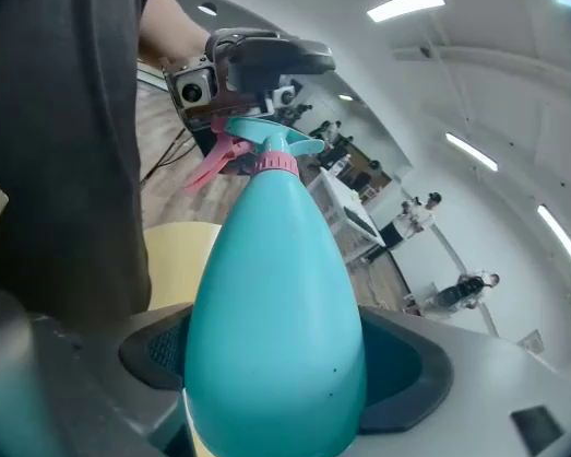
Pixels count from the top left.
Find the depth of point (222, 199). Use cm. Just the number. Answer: 168.4
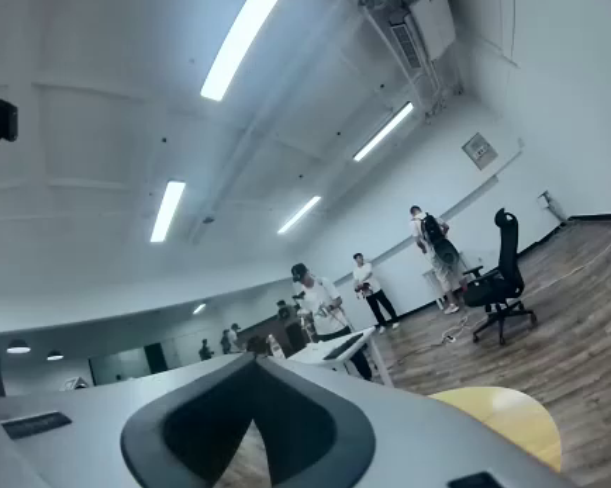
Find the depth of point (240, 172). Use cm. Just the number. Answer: 314.3
